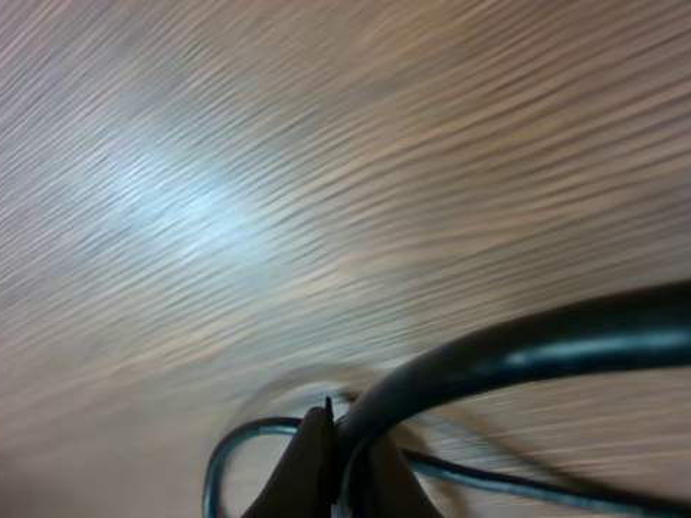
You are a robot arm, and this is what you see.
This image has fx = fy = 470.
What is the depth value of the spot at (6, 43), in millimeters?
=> Roughly 155 millimeters.
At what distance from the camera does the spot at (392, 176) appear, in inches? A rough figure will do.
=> Roughly 5 inches.
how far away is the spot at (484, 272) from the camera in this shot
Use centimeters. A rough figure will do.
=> Roughly 13 centimeters.
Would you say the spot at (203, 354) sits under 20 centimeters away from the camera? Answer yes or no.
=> Yes.
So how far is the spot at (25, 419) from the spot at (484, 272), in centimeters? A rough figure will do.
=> Roughly 22 centimeters.
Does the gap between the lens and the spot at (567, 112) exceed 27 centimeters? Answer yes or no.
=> No.
